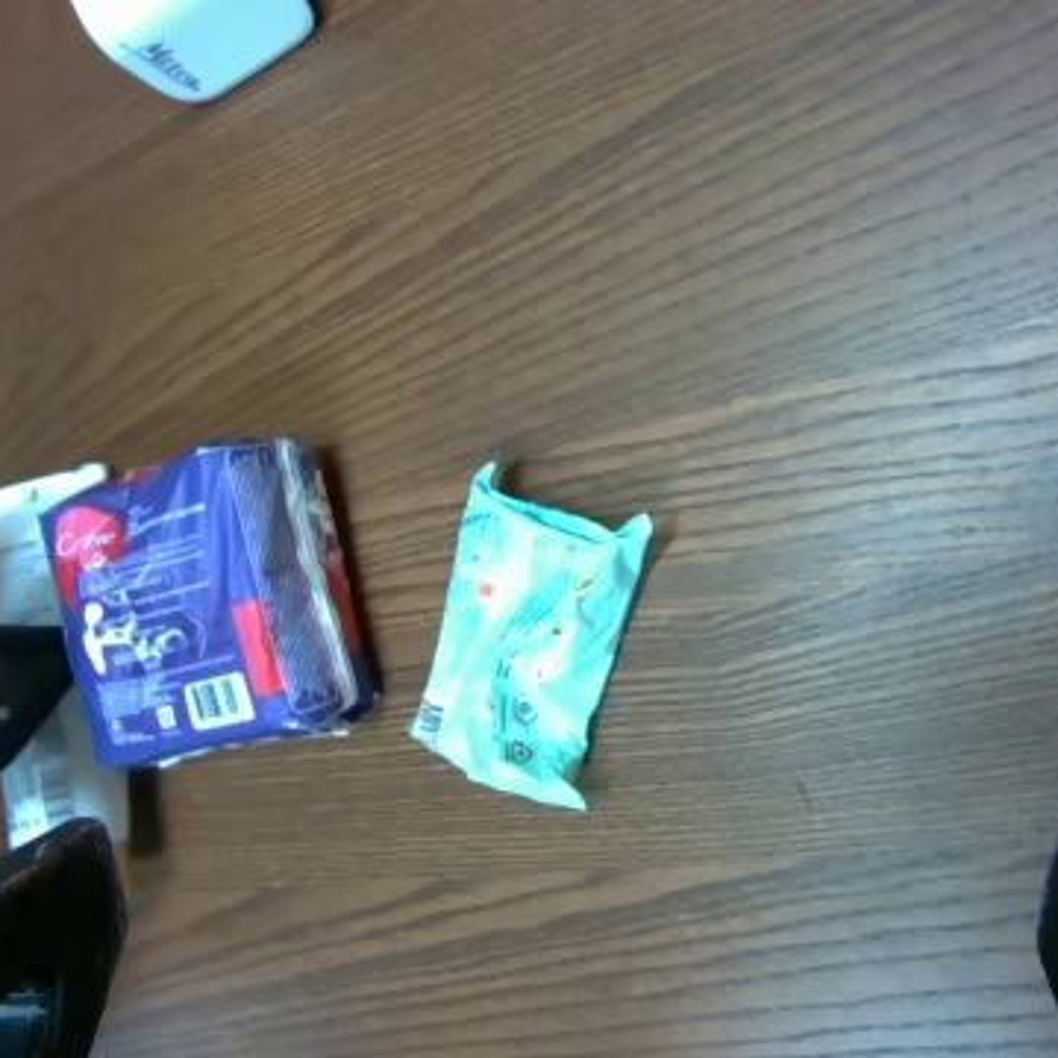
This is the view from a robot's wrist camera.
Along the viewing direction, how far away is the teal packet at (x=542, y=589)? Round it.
The teal packet at (x=542, y=589) lies at roughly 35 centimetres from the camera.
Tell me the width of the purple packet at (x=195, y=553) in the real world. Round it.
The estimated width of the purple packet at (x=195, y=553) is 13 centimetres.
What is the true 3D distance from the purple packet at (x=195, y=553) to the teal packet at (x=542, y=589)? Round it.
The distance separating the purple packet at (x=195, y=553) and the teal packet at (x=542, y=589) is roughly 14 centimetres.
